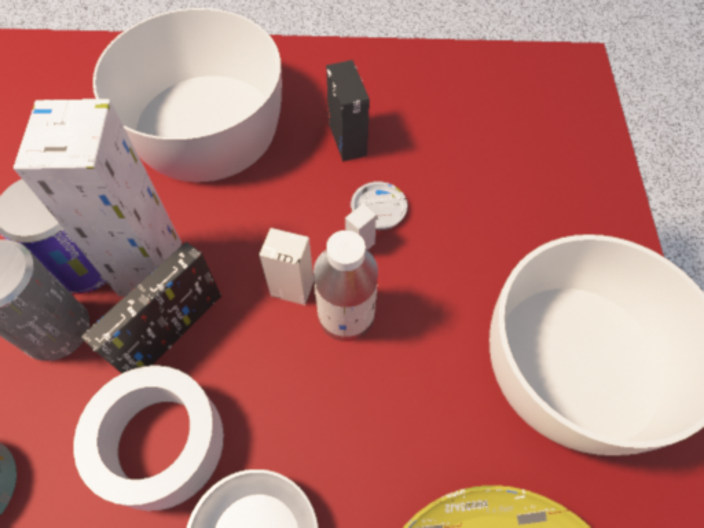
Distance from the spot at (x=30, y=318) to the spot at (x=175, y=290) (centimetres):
11.7
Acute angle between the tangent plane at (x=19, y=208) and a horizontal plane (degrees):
0
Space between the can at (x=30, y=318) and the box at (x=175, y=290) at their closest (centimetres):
4.8
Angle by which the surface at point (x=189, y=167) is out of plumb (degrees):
11
